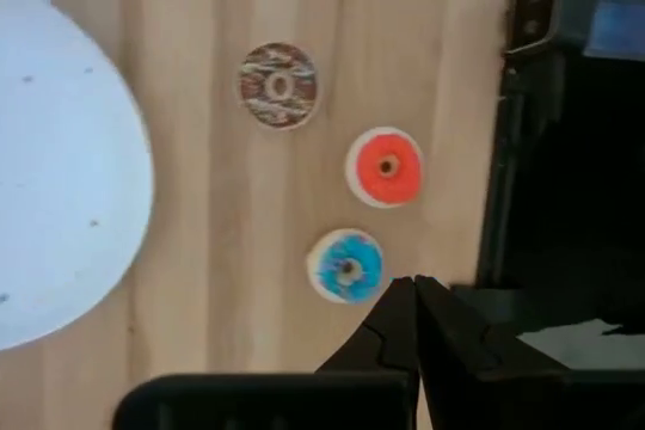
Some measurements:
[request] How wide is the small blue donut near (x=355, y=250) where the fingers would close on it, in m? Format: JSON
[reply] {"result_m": 0.042}
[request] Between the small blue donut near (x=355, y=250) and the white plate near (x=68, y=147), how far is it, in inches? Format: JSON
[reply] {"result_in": 6.8}
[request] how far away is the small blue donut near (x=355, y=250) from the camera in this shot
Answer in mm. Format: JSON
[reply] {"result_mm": 243}
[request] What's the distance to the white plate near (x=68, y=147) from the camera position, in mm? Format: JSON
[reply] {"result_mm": 213}
